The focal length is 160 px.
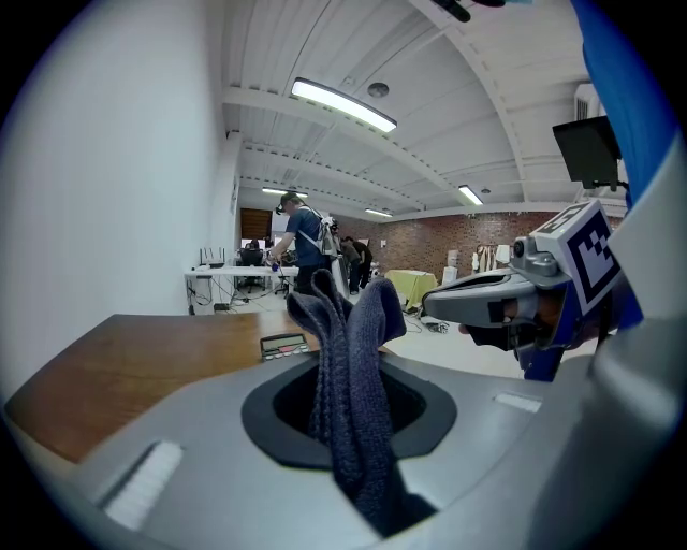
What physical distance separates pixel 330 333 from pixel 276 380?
0.042 metres

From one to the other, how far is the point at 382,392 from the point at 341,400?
0.019 meters

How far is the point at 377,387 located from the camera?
0.209 ft

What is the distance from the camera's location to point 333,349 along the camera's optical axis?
8.3 centimetres

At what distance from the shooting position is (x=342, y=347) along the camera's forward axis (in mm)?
82

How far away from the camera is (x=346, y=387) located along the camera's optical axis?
0.065 metres

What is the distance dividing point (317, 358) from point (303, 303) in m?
0.044

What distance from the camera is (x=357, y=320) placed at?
96 millimetres

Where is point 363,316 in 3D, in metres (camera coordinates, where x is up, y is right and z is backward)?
(-0.027, 0.012, -0.098)

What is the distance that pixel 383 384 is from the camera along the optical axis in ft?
0.226

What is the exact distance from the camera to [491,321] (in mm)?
101

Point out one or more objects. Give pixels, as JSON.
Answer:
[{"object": "calculator", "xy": [286, 344]}]

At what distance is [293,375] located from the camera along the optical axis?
0.069 m

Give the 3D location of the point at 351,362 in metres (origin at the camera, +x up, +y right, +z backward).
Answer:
(-0.044, 0.004, -0.073)

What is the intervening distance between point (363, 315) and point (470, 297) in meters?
0.093
